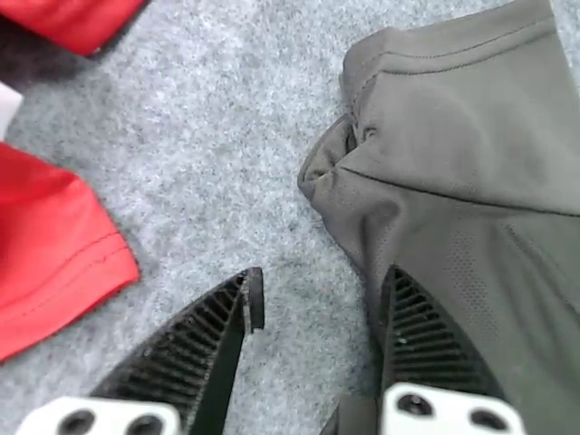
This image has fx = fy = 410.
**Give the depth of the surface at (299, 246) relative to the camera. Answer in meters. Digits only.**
0.154

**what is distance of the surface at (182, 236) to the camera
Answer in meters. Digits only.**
0.149

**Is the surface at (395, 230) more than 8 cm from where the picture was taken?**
Yes

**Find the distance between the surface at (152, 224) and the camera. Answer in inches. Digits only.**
5.8

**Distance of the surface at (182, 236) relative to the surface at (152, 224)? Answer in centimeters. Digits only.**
1.1

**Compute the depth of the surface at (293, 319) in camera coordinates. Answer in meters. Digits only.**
0.152

